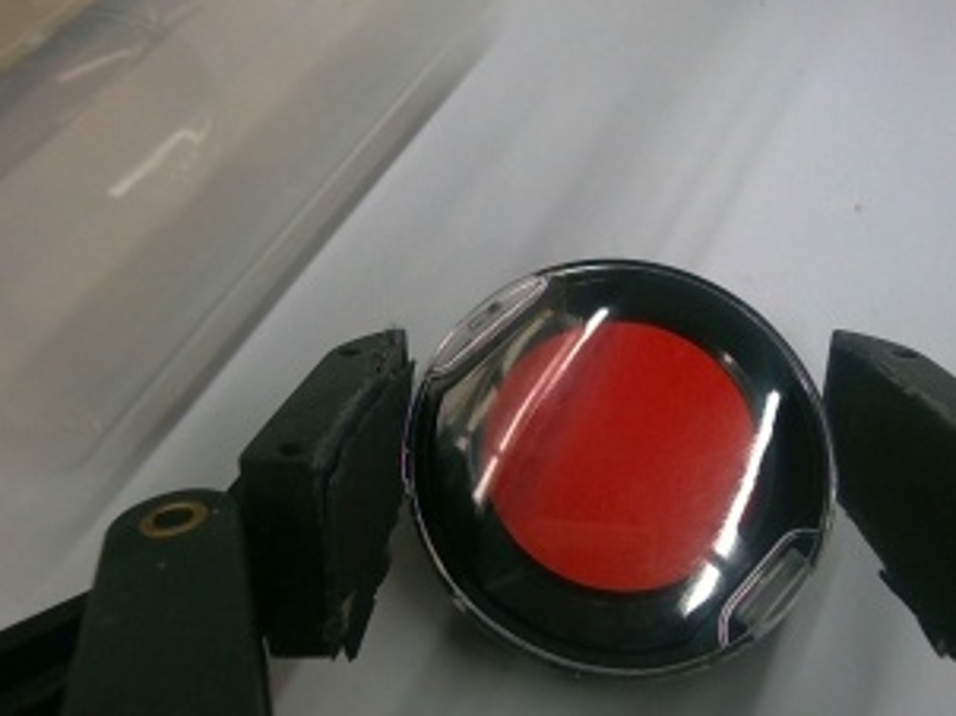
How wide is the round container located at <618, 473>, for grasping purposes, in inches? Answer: ~2.1 in
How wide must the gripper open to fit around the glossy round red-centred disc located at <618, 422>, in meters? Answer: ~0.032 m
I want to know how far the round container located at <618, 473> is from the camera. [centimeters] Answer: ~8.5 cm
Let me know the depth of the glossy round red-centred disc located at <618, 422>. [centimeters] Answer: ~8.8 cm
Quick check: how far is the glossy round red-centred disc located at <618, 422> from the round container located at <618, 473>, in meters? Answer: ~0.007 m
